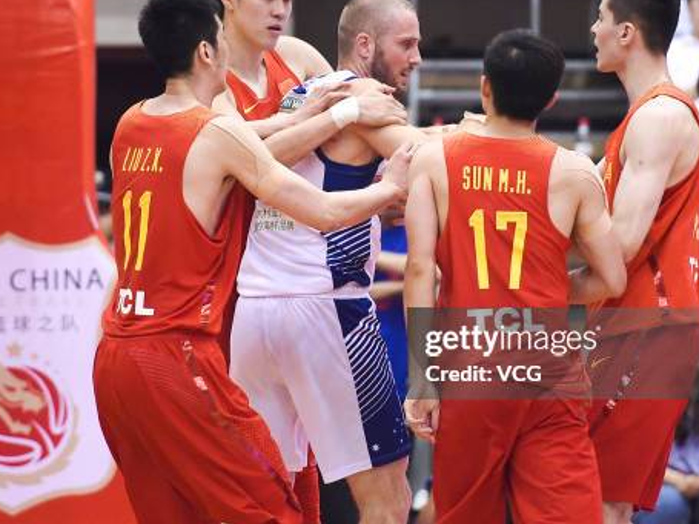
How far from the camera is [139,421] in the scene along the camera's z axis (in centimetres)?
1136

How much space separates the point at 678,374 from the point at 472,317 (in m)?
1.16

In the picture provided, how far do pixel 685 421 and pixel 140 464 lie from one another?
613 centimetres

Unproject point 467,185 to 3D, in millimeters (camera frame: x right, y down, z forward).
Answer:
(391, -254, 11173)

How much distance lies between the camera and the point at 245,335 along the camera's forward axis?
12.7 meters

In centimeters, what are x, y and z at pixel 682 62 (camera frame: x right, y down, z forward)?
(204, -122, 2064)

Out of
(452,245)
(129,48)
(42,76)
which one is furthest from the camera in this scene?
(129,48)

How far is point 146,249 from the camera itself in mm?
11421

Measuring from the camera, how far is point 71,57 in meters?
15.3

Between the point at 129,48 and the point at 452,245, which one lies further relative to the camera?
the point at 129,48

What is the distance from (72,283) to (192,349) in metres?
3.77

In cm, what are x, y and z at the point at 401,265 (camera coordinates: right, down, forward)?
(27, 2, 1719)

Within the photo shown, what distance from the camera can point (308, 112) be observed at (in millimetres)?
12192

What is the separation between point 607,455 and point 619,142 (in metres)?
1.15

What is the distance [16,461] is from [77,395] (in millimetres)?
404

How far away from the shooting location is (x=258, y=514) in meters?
11.3

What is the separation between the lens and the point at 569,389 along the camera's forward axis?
11.3 metres

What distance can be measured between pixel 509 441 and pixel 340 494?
5.32 metres

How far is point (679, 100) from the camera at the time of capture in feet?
39.6

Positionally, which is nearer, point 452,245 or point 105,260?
point 452,245

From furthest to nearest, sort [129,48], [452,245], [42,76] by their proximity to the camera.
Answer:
[129,48]
[42,76]
[452,245]

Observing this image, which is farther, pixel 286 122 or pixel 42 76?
pixel 42 76

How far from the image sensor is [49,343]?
15.1 metres
